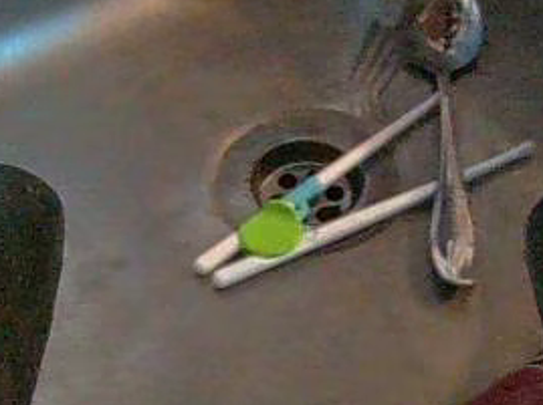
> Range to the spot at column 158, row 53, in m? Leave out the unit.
0.41
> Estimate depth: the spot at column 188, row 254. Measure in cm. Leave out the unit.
34
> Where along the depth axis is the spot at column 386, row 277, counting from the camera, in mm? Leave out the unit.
331
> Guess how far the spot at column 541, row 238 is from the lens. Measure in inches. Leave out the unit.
4
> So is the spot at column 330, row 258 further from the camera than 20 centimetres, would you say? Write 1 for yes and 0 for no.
1
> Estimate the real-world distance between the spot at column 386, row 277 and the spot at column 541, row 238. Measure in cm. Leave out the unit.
23
